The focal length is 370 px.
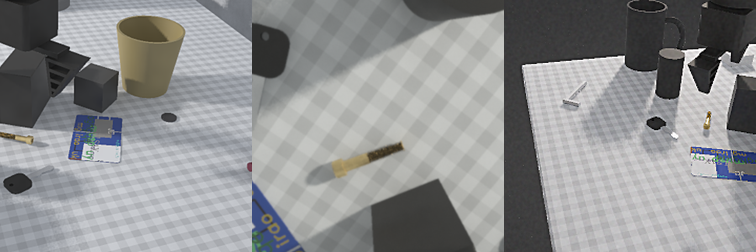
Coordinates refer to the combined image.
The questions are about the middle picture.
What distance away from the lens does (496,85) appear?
188mm

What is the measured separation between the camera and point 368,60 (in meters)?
0.183

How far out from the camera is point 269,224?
7.89 inches

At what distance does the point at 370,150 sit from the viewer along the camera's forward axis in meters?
0.194

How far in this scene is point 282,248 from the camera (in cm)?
20.4

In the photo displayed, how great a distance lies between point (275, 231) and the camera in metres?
0.201

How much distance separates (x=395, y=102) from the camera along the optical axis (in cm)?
18.8

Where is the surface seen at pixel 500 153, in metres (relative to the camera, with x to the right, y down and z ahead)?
(0.065, 0.014, 0.197)

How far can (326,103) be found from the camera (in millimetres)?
187

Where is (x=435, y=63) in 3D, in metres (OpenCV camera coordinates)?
(0.028, -0.031, 0.184)

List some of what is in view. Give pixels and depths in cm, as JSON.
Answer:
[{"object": "key", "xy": [259, 65], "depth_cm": 17.7}, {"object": "bolt", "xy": [364, 160], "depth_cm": 18.7}]
